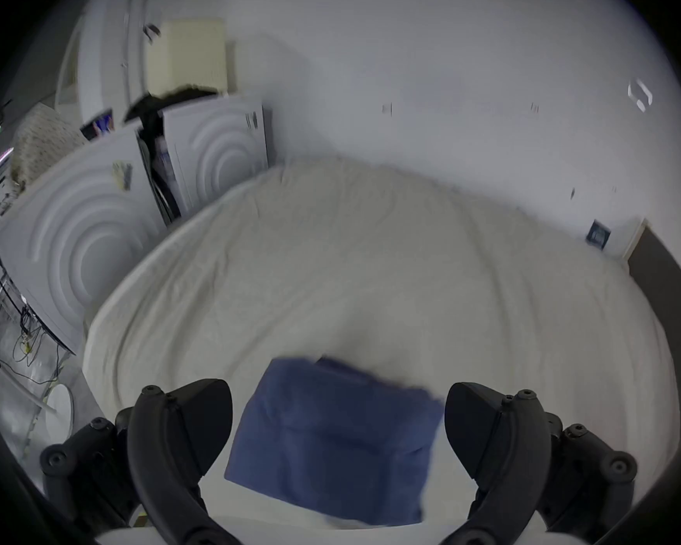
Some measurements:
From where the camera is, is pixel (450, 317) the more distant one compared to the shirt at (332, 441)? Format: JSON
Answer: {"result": true}
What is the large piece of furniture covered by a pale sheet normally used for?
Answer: Sleeping or resting on.
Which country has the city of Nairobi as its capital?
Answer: Nairobi is the capital of Kenya.
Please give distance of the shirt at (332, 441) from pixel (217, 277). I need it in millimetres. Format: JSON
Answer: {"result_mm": 349}
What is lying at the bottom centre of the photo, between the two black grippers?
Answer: It is a folded piece of dark blue cloth.
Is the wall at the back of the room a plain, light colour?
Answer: Yes, it is.
